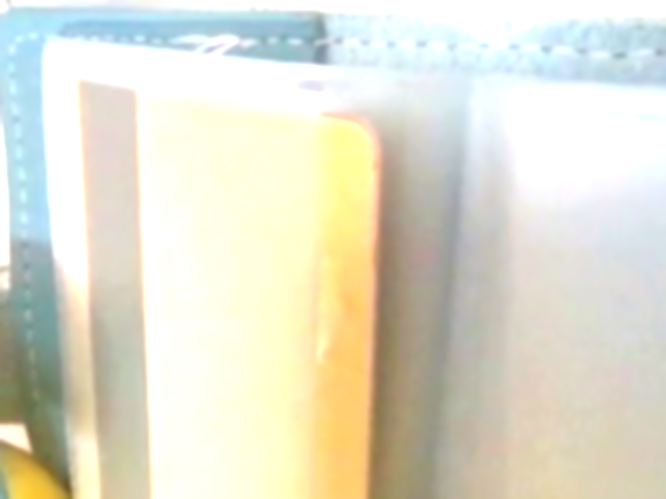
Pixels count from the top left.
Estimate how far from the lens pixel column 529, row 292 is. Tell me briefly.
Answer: 7.5 cm.
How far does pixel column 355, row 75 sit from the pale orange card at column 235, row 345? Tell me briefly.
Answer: Roughly 3.1 cm in a straight line.
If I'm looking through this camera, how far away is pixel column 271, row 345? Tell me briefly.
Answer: 9.5 cm from the camera.
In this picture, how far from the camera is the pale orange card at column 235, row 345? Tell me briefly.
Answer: Depth: 9.9 cm.
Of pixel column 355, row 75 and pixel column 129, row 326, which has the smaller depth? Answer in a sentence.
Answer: Pixel column 355, row 75 is closer to the camera.
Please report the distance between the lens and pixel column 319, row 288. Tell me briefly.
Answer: Estimated at 8.6 cm.
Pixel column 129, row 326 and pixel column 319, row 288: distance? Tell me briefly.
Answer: Close to 3.6 cm.
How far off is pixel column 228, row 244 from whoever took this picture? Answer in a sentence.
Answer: Its depth is about 9.8 cm.
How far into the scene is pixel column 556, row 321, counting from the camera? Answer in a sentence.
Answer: It's 7.3 cm away.
